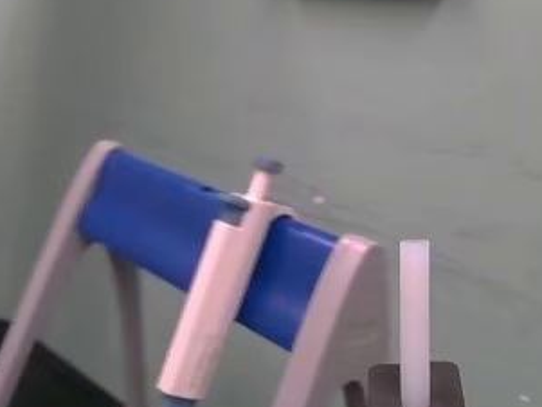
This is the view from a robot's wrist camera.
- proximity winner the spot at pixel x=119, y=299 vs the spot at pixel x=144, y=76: spot at pixel x=119, y=299
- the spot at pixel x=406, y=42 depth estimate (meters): 0.820
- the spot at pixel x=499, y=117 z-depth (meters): 0.738
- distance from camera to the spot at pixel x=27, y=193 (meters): 1.457
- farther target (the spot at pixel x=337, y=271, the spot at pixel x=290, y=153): spot at pixel x=290, y=153
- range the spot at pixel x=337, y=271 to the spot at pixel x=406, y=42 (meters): 0.500
